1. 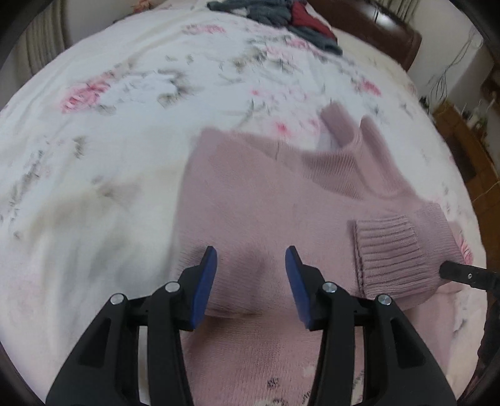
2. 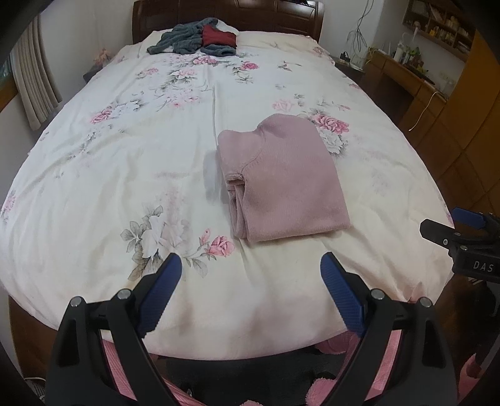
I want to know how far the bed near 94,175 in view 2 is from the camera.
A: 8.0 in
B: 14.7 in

B

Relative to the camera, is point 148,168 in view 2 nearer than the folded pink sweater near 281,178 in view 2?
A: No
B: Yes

A

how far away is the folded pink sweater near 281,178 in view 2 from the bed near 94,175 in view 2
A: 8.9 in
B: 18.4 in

B

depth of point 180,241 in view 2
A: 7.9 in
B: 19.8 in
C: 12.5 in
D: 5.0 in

C

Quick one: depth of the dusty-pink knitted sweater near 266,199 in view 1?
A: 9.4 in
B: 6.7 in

B

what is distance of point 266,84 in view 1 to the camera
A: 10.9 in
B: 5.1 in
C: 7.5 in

A

